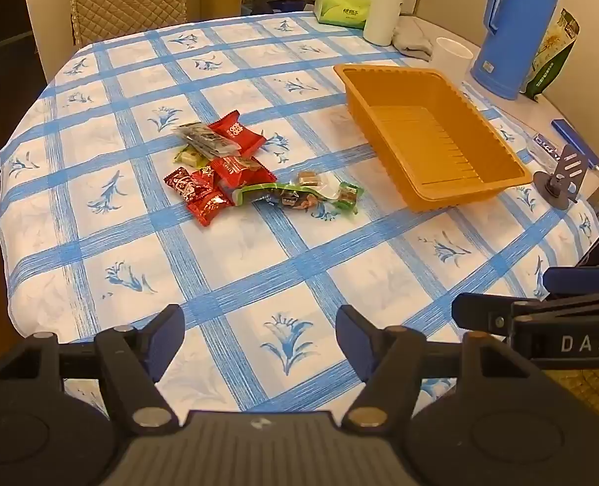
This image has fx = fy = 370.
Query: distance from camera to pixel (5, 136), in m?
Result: 1.365 metres
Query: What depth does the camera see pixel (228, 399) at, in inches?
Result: 11.6 inches
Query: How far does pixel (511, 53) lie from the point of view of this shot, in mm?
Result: 638 millimetres
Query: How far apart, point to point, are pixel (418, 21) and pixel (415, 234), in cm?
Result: 83.1 centimetres
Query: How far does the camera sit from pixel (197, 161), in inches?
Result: 16.8 inches
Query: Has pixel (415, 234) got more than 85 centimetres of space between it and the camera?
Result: no
